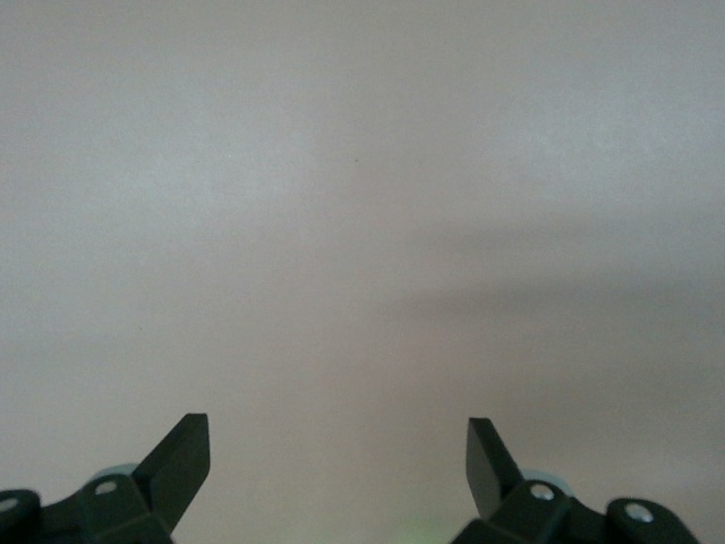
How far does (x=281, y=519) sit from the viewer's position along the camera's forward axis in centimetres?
66.3

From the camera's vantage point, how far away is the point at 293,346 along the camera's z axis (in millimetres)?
617

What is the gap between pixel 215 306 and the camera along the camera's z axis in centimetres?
60.5

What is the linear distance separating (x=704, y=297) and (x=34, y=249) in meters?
0.930

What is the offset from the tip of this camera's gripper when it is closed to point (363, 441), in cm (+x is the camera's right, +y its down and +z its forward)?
(0.6, 17.9, 48.0)

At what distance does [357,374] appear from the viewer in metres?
0.626

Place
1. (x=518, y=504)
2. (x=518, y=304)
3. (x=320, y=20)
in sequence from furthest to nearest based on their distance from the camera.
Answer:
(x=518, y=304)
(x=320, y=20)
(x=518, y=504)

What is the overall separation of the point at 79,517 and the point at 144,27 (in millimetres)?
612

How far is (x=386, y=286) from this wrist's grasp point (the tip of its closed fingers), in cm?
44.6

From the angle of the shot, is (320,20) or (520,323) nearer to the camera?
(320,20)

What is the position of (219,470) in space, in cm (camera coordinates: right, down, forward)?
(-21.8, 28.8, 64.7)

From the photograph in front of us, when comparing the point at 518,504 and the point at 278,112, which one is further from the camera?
the point at 278,112

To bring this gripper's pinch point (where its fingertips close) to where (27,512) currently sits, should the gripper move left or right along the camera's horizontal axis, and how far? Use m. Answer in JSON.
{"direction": "left", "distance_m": 0.067}

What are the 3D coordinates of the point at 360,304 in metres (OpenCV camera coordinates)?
(-0.007, 0.038, 0.609)

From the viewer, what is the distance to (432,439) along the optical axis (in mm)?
645

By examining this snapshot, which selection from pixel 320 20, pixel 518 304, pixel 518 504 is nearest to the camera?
pixel 518 504

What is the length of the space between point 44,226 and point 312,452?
1.585 feet

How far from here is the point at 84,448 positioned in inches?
25.04

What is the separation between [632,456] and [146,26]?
0.900m

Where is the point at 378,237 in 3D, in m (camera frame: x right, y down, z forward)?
(0.017, -0.053, 0.595)

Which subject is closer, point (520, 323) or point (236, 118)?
point (236, 118)

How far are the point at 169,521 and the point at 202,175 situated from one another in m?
0.522

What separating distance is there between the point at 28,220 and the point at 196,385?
0.313 metres

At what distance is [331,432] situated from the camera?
2.101ft

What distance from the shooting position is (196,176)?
0.575 metres

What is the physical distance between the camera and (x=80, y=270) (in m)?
0.592

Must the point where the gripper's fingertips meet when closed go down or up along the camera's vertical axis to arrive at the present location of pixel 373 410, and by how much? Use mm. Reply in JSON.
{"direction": "down", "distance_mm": 132}
